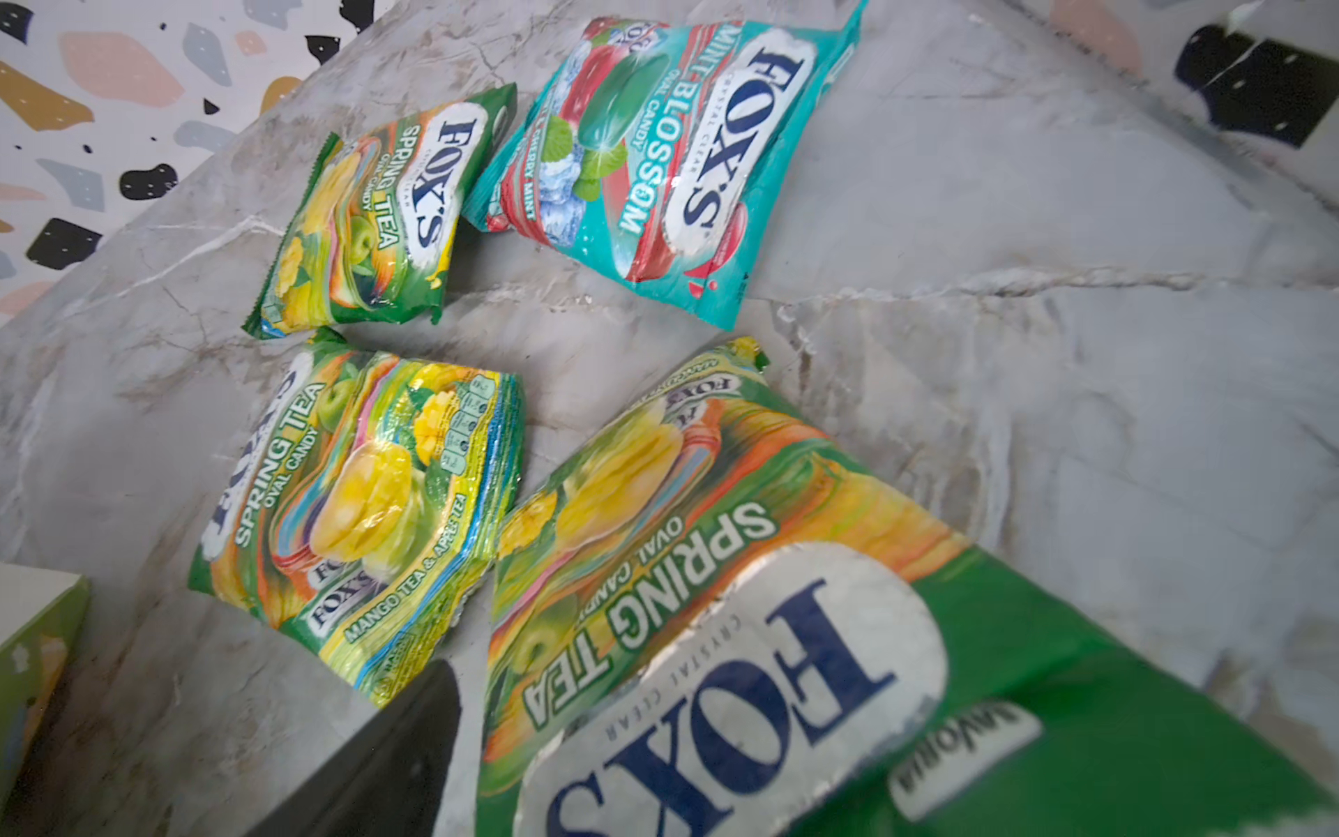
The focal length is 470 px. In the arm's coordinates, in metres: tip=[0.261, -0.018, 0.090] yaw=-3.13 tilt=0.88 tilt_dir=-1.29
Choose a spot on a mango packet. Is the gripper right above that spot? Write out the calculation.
Mango packet: pixel (365, 248)
Where the gripper would land: (729, 655)
Error right in the image ≈ -0.173 m
Error up in the image ≈ 0.174 m
Image right, in the arm's axes = (cos(yaw), sin(yaw)) = (cos(-3.13), sin(-3.13)) = (-1.000, -0.012)
Image up, in the arm's axes = (-sin(yaw), cos(yaw)) = (0.012, -1.000)
Move = error right * image right + error up * image up = -0.173 * (-1.000, -0.012) + 0.174 * (0.012, -1.000) = (0.175, -0.172) m
Target = tip + move = (0.261, -0.018) + (0.175, -0.172) = (0.436, -0.190) m
Length of the move = sqrt(0.175^2 + (-0.172)^2) = 0.245 m
Lined up (within 0.02 m)? 0.245 >= 0.02, so no
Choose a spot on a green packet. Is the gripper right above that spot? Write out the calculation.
Green packet: pixel (356, 521)
Where the gripper would land: (729, 655)
Error right in the image ≈ -0.154 m
Error up in the image ≈ 0.046 m
Image right, in the arm's axes = (cos(yaw), sin(yaw)) = (cos(-3.13), sin(-3.13)) = (-1.000, -0.012)
Image up, in the arm's axes = (-sin(yaw), cos(yaw)) = (0.012, -1.000)
Move = error right * image right + error up * image up = -0.154 * (-1.000, -0.012) + 0.046 * (0.012, -1.000) = (0.155, -0.044) m
Target = tip + move = (0.261, -0.018) + (0.155, -0.044) = (0.416, -0.062) m
Length of the move = sqrt(0.155^2 + (-0.044)^2) = 0.161 m
Lined up (within 0.02 m)? 0.161 >= 0.02, so no
